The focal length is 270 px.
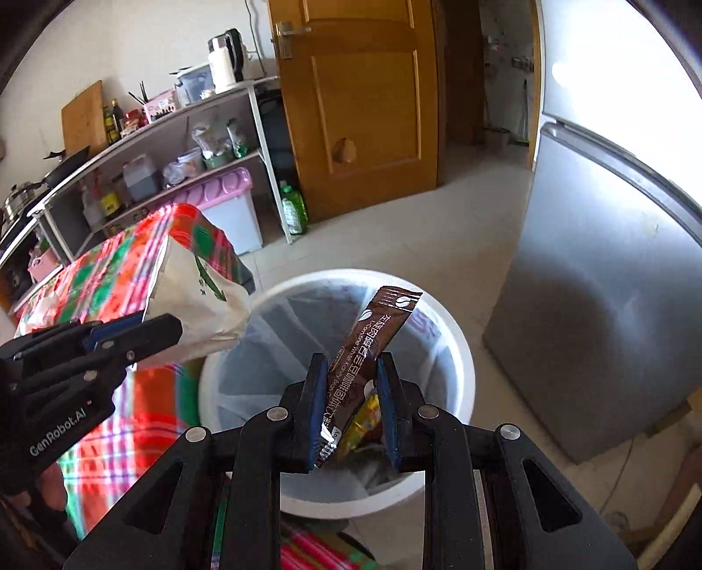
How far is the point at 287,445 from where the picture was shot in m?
0.069

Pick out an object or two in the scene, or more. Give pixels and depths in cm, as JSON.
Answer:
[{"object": "smooth white plastic bin", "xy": [456, 350], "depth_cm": 21.4}, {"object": "glossy brown foil sachet", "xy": [372, 350], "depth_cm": 11.8}]

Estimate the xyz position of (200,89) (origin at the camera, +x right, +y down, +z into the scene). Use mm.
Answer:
(-613, -848, 743)

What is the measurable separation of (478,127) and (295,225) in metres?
2.274

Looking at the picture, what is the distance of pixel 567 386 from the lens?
0.410 meters

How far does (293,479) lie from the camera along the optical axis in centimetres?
19.0

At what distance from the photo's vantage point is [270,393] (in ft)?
1.018

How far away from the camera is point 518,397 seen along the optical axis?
595 mm

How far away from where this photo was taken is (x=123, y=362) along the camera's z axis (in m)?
0.090

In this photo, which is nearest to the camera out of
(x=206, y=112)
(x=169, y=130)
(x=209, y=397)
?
(x=209, y=397)

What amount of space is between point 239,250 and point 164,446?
43.88 inches

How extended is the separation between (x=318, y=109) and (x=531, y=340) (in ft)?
3.655

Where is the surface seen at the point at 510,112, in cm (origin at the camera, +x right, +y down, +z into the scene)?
(185.2, -209.2, 215.8)

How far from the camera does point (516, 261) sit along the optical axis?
0.488m

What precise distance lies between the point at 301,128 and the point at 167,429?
1.141 meters

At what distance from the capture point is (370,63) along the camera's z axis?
2.769 ft

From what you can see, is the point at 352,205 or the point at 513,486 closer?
the point at 513,486

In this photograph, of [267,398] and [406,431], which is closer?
[406,431]
